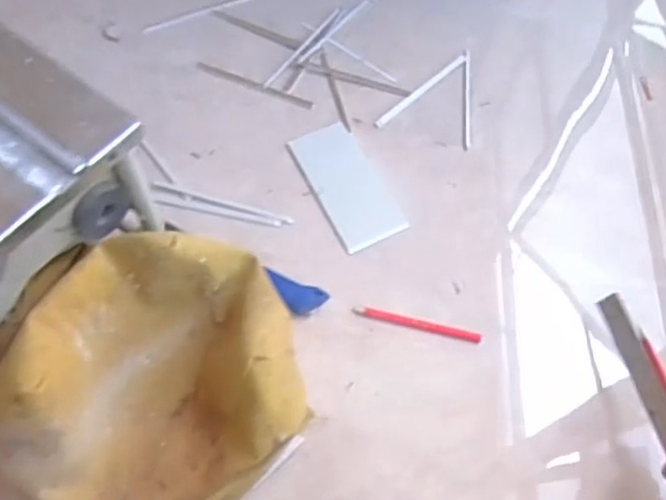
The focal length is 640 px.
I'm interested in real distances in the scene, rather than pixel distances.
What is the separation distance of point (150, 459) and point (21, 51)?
382 millimetres

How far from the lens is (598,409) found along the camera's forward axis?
0.721 metres

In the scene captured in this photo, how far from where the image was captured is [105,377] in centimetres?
61.1

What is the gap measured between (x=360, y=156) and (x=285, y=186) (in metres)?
0.110

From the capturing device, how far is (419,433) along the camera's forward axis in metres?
0.715

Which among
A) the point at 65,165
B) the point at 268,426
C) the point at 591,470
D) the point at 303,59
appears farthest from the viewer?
the point at 303,59

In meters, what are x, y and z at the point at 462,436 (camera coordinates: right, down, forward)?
(0.147, 0.211, 0.721)

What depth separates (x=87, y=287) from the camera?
0.600m

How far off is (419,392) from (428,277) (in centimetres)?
14.3

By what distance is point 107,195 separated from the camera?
58.6 centimetres

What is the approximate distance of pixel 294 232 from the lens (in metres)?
0.813

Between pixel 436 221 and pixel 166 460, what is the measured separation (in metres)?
0.434

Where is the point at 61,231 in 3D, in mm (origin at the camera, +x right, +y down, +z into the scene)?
(-241, -16, 572)

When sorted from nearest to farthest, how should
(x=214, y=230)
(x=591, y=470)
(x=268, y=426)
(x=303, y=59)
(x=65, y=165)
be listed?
1. (x=65, y=165)
2. (x=268, y=426)
3. (x=591, y=470)
4. (x=214, y=230)
5. (x=303, y=59)

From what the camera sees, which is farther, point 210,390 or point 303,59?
point 303,59

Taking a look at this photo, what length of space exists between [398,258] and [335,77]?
1.014 feet

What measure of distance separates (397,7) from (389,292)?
0.528 meters

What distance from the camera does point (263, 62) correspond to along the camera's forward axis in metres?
0.970

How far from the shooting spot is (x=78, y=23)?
0.954m

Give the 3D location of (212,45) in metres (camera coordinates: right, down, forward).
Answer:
(-0.184, -0.313, 0.980)

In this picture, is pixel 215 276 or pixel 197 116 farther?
pixel 197 116

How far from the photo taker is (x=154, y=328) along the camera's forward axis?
63.2 cm

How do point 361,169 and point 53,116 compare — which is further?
point 361,169
